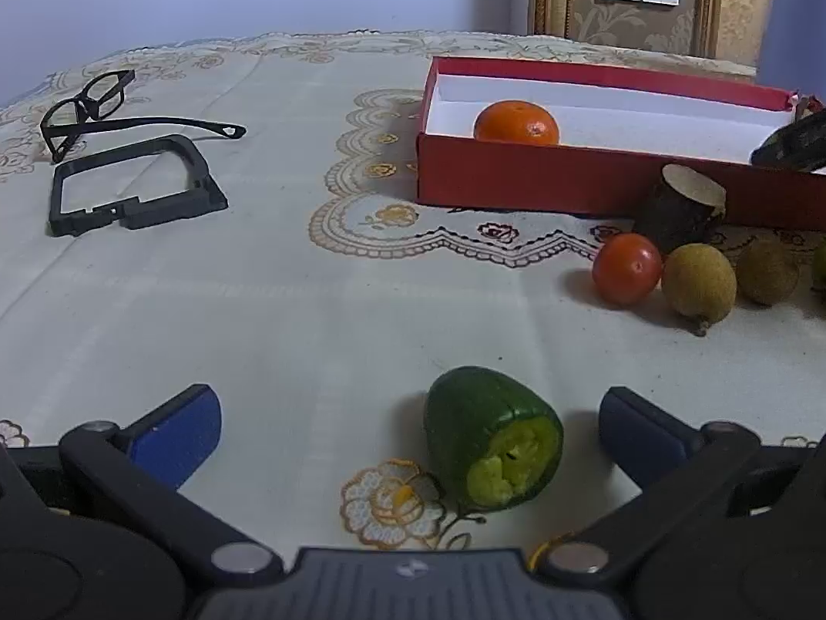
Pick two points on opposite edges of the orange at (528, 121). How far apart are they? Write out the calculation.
Physical size ≈ 4.1 cm
Endpoints: (477, 118), (556, 124)
Size in the image = sqrt((556 - 477)^2 + (124 - 118)^2) = 79 px
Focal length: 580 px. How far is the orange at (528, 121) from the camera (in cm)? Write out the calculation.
Depth = focal length * physical size / size in the image = 580 * 4.1 / 79 = 30.1 cm
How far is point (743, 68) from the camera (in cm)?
66.2
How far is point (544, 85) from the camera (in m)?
0.404
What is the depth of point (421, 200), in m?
0.264
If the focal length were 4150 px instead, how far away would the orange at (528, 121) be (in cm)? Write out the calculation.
Depth = focal length * physical size / size in the image = 4150 * 4.1 / 79 = 215.4 cm
